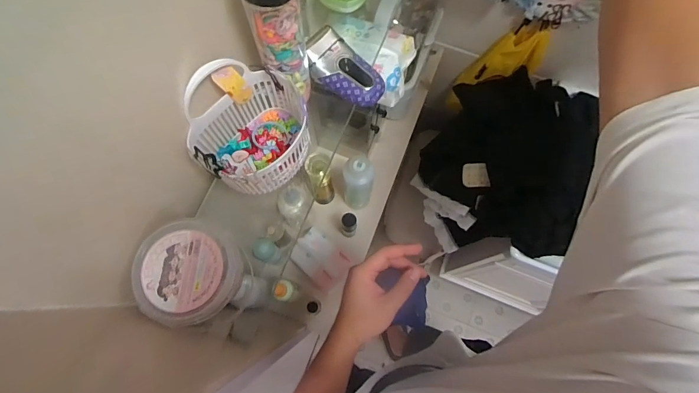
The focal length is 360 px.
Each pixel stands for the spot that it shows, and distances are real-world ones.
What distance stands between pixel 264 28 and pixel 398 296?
32.4 cm

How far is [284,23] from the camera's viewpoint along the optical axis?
0.332 meters

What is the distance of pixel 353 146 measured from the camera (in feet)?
2.762

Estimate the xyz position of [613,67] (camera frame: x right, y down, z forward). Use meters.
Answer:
(0.219, -0.107, 0.301)

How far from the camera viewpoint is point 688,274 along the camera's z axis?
220 millimetres

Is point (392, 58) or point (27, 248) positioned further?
point (392, 58)

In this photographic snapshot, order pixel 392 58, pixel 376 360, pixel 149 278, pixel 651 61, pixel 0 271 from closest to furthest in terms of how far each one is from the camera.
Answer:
pixel 0 271 → pixel 651 61 → pixel 149 278 → pixel 392 58 → pixel 376 360

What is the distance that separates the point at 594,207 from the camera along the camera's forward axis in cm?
28.9

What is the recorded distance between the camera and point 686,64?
261 millimetres

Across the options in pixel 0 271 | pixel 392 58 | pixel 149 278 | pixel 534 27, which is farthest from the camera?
pixel 534 27

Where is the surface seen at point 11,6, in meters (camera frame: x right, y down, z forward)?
(-0.195, -0.109, 0.209)

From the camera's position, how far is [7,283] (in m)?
0.240

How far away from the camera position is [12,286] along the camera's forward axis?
243 millimetres

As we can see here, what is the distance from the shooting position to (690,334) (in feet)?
0.676

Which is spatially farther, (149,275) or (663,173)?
(149,275)

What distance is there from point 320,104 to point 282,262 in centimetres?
35.0

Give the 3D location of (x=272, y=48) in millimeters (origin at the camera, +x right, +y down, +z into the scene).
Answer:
(-74, -143, 350)

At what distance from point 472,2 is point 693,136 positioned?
697 mm

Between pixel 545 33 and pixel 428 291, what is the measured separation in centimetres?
106.3

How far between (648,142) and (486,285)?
1.087m

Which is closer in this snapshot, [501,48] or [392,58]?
[392,58]

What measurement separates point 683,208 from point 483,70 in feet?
2.433

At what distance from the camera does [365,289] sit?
0.441 meters
